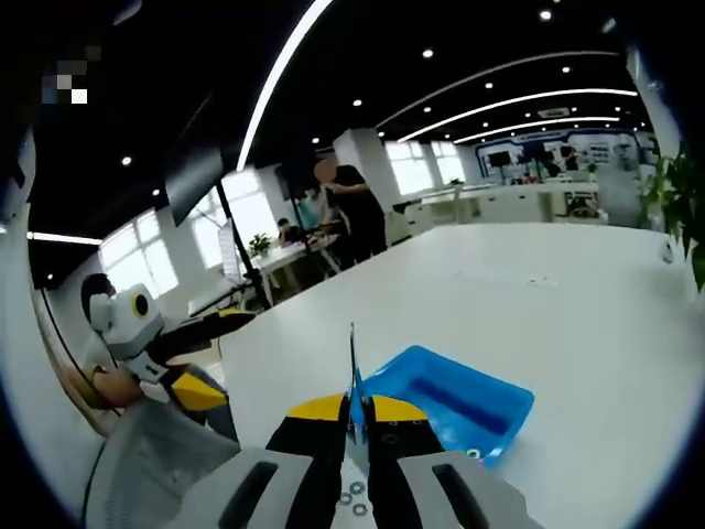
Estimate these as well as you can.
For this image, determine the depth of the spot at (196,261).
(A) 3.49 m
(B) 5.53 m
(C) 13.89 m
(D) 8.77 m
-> A
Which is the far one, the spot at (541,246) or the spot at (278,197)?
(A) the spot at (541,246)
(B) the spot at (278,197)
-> B
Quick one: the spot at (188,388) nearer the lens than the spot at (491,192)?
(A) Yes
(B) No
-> A
